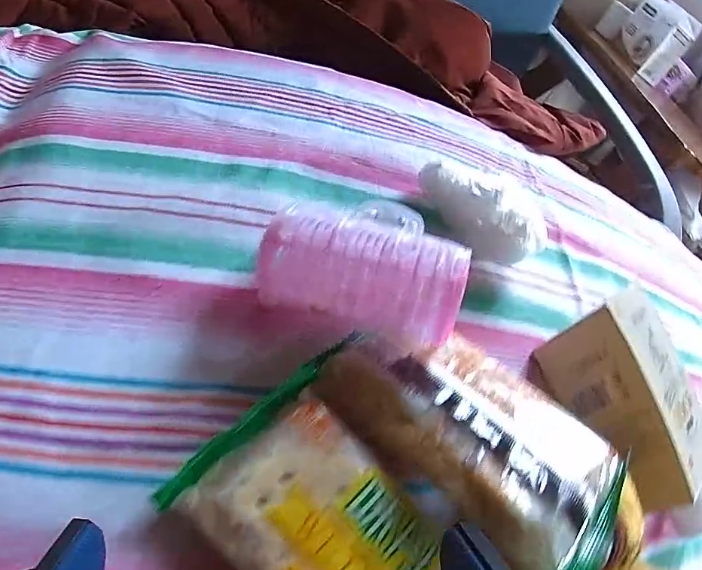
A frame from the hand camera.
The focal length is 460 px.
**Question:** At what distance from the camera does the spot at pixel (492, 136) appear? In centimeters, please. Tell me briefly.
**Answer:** The distance between the lens and the spot at pixel (492, 136) is 31.3 centimeters.

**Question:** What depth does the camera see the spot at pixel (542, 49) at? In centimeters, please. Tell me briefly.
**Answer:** Measured from the camera, the spot at pixel (542, 49) is 75.5 centimeters away.

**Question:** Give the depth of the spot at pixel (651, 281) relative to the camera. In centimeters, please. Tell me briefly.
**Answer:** The camera is separated from the spot at pixel (651, 281) by 32.2 centimeters.

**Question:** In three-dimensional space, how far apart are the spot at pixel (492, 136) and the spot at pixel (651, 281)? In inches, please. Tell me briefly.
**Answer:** Going straight from the spot at pixel (492, 136) to the spot at pixel (651, 281) covers 6.7 inches.

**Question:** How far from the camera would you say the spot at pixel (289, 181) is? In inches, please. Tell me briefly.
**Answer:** The spot at pixel (289, 181) appears at a camera distance of 8.0 inches.

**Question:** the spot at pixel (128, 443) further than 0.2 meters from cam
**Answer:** no

